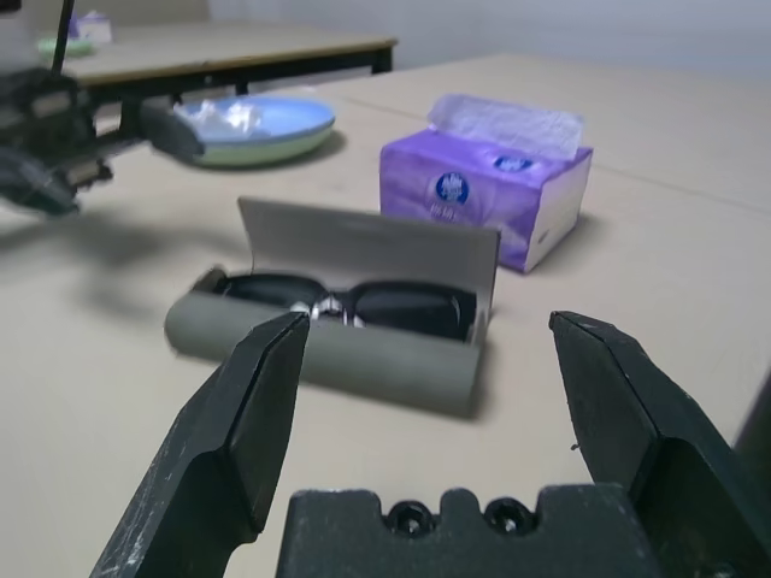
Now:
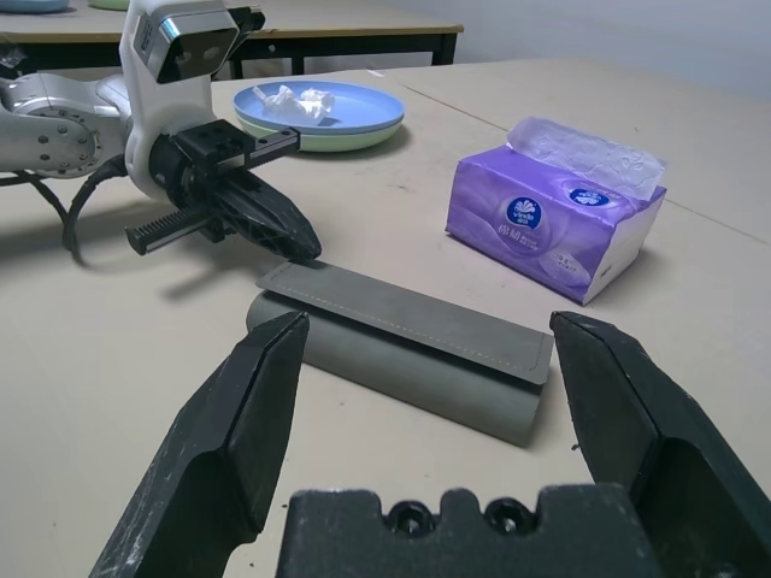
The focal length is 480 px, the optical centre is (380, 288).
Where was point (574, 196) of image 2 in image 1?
[498, 165]
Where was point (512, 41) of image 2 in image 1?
[447, 47]
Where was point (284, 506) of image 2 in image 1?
hidden
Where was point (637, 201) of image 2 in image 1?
[562, 162]
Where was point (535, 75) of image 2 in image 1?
[469, 73]
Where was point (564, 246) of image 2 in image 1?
[496, 216]
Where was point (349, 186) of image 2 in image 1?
[283, 192]
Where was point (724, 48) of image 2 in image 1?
[644, 29]
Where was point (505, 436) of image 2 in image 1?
[448, 412]
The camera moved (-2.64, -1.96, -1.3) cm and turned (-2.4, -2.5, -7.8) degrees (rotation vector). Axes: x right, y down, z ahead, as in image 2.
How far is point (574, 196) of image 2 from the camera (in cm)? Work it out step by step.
Match in image 1: (498, 165)
Lens distortion: small
Without the rotation = (498, 165) rotated by (2.4, 2.5, 7.8) degrees = (539, 161)
Shift in x = 539 − 574 = -35 px
Pixels from centre = 539 − 380 = 159 px
Depth = (focal length × move right − pixels from centre × move ahead) ÷ shift = (480 × (-2.64) − 159 × (-1.3)) ÷ (-35) = (-1267.2 − (-206.7)) ÷ (-35) = -1060.5 ÷ (-35) = 30.3 cm
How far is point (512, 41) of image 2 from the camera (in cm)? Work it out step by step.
Match in image 1: (447, 47)
Lens distortion: small
Without the rotation = (447, 47) rotated by (2.4, 2.5, 7.8) degrees = (505, 32)
Shift in y = 32 − 41 = -9 px, too small to triangulate
Depth ≈ 152.0 cm
